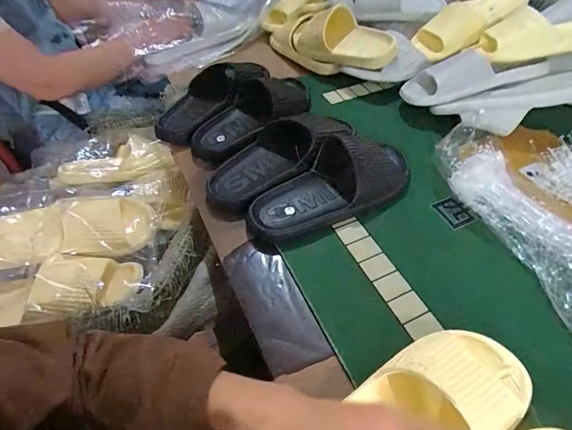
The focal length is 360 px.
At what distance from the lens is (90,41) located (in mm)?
850

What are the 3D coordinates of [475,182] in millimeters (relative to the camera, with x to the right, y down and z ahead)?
(267, -45, 509)

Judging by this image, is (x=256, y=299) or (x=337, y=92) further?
(x=337, y=92)

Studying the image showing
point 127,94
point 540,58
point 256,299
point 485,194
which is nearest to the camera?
point 256,299

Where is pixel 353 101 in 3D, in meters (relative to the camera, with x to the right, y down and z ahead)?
(0.137, -0.232, 0.737)

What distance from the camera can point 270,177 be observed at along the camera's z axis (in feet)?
1.775

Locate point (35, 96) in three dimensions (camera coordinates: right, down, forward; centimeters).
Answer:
(-55.3, -26.1, 80.3)

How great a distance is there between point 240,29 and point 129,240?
2.031 feet

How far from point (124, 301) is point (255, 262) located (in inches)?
7.50

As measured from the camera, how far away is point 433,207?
1.751 feet

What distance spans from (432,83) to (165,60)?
580 mm

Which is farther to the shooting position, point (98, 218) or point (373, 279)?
point (98, 218)

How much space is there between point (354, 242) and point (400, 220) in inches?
3.17

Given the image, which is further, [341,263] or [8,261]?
[8,261]

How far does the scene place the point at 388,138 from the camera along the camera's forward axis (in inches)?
27.50

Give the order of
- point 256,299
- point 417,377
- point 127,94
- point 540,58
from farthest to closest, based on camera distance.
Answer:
point 127,94
point 540,58
point 256,299
point 417,377

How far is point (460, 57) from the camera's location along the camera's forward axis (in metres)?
0.676

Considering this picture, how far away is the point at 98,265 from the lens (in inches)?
21.86

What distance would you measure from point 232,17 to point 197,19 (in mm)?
87

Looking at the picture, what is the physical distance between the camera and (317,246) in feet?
1.593

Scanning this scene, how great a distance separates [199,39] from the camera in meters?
0.861

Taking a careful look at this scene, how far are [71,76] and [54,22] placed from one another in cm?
13.7

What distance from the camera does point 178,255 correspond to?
0.555 meters
